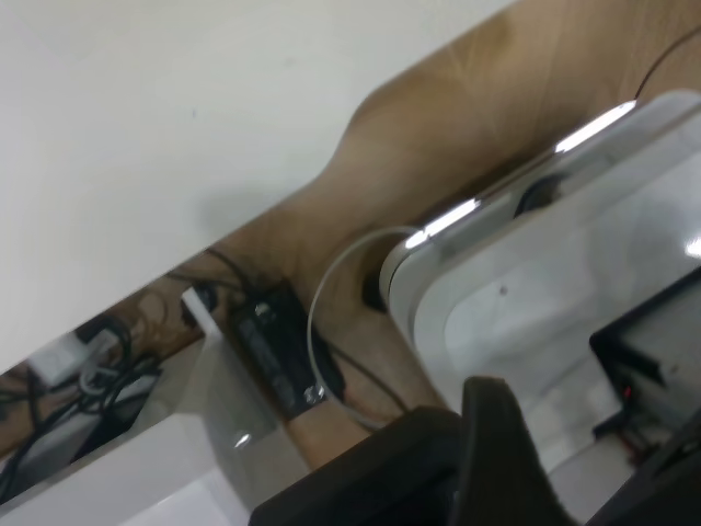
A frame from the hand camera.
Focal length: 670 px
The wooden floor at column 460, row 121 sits 123.2cm from the camera.
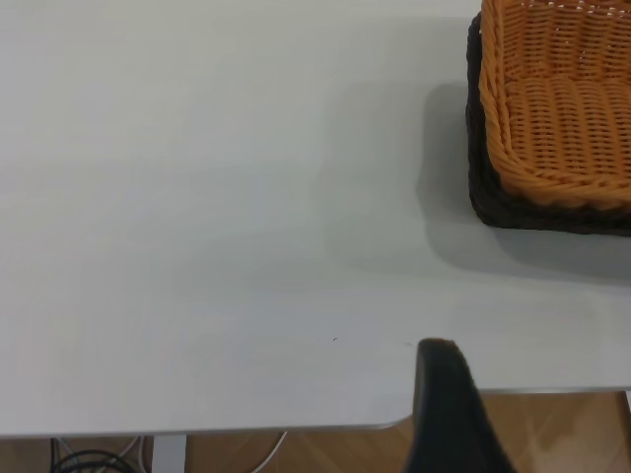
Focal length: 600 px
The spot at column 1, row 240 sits 49.2cm from the camera.
